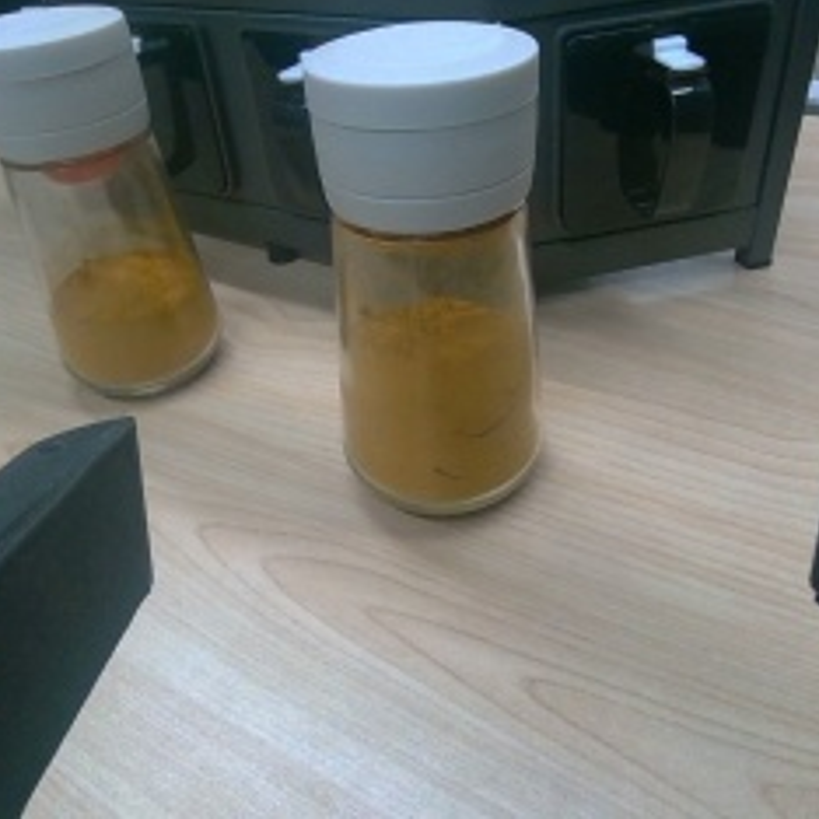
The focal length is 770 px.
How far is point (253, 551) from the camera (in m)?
0.25
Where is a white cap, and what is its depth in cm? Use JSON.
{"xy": [43, 64], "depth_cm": 23.8}
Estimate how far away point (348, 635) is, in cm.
22.2
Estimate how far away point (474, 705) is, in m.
0.20
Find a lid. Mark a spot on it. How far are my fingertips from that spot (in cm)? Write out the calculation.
Where the fingertips would meet: at (472, 443), depth ≈ 11.2 cm
Lid: at (435, 75), depth ≈ 17.3 cm
Forward = object depth - fingertip depth = 17.3 - 11.2 = 6.1 cm
Right of the fingertips ≈ -0.3 cm
Down from the fingertips ≈ -8.0 cm
Distance = sqrt(forward^2 + right^2 + down^2) = sqrt(6.1^2 + (-0.3)^2 + (-8.0)^2) = 10.1 cm
